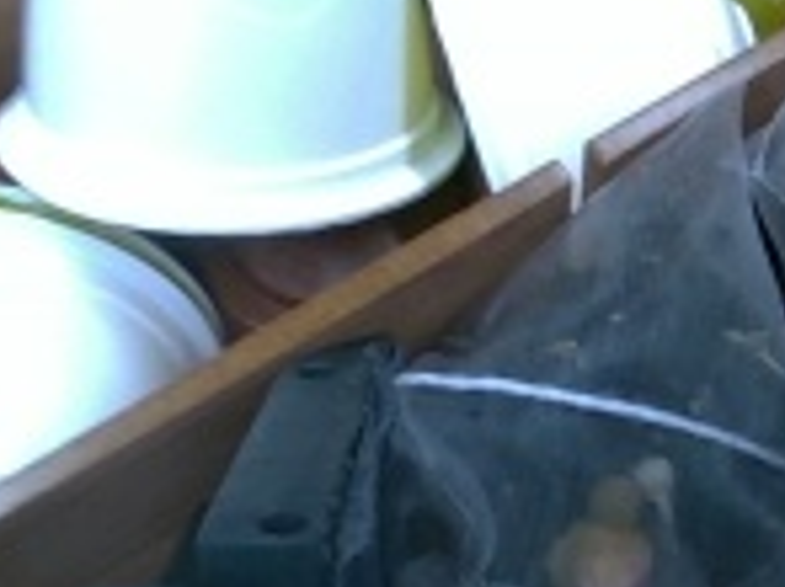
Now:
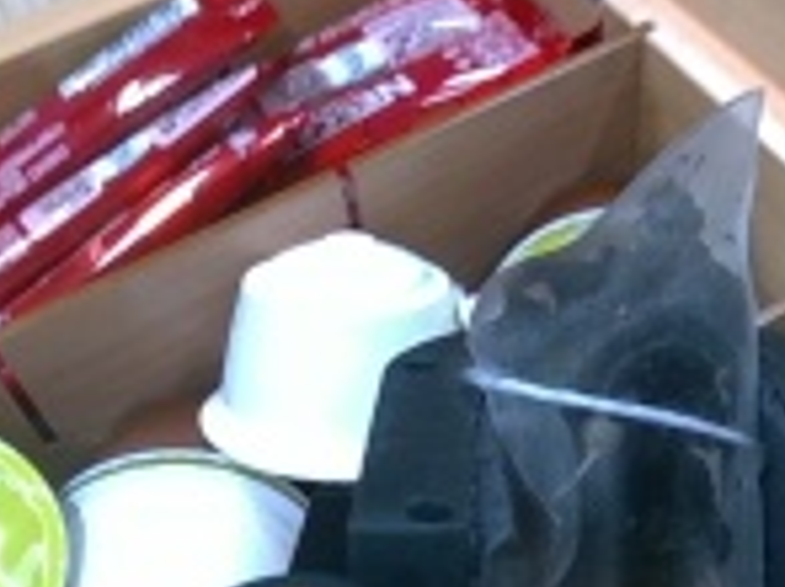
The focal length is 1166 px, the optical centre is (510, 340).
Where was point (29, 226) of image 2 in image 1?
out of view
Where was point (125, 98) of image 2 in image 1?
out of view
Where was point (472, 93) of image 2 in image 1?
out of view
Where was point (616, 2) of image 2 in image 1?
out of view
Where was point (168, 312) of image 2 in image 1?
out of view
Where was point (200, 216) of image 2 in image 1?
out of view
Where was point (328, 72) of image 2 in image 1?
out of view
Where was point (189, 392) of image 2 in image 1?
out of view
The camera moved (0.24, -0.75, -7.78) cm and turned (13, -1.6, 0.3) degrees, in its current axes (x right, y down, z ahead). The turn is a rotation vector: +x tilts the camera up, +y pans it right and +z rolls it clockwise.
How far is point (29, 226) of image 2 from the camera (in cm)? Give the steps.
Match in image 1: out of view, so can't triangulate
Estimated depth: about 22.4 cm
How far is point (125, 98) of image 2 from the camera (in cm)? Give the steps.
Match in image 1: out of view, so can't triangulate
Estimated depth: about 23.4 cm
